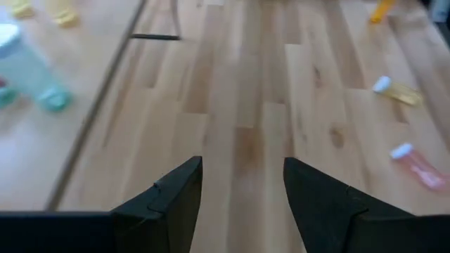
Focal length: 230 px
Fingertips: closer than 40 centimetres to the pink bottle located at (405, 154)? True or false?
True.
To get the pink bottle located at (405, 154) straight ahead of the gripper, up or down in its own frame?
Down.
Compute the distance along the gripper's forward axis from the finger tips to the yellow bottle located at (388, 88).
Roughly 28.6 centimetres.
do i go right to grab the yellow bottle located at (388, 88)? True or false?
True.
